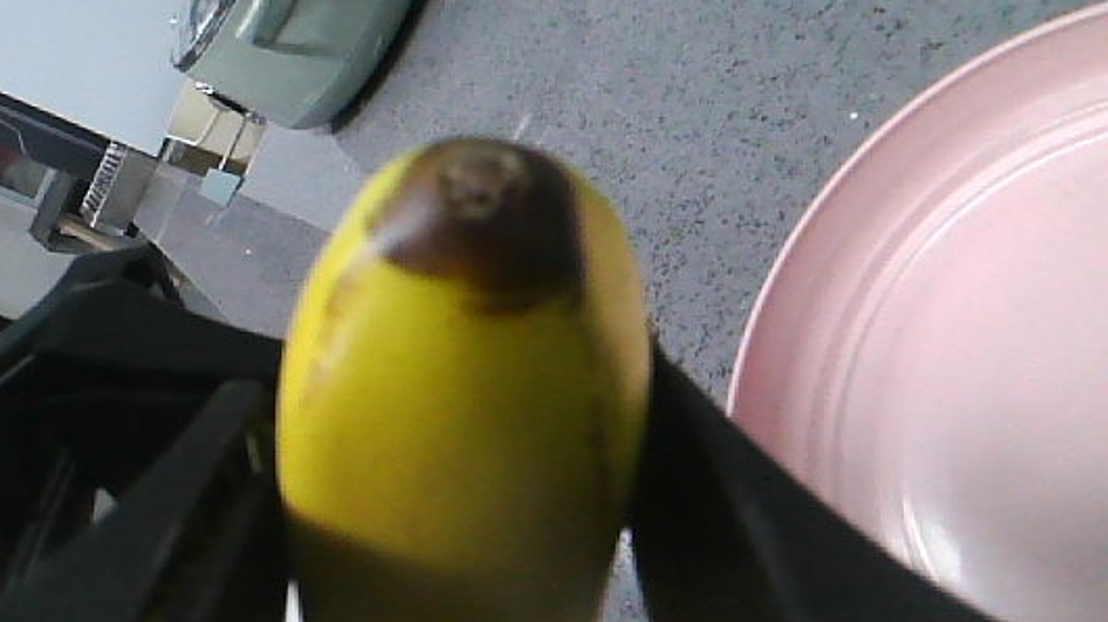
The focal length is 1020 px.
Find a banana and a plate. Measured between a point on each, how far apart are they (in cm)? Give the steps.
Banana: at (466, 383), depth ≈ 8.3 cm
Plate: at (921, 376), depth ≈ 27.7 cm
Offset in the image plane ≈ 13.3 cm
Depth offset = 27.7 - 8.3 = 19.4 cm
Straight-line distance = √(offset in the image plane² + depth offset²) = √(13.3² + 19.4²) = 23.5 cm
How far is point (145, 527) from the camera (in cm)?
8.3
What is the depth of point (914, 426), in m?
0.273
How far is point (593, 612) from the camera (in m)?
0.069
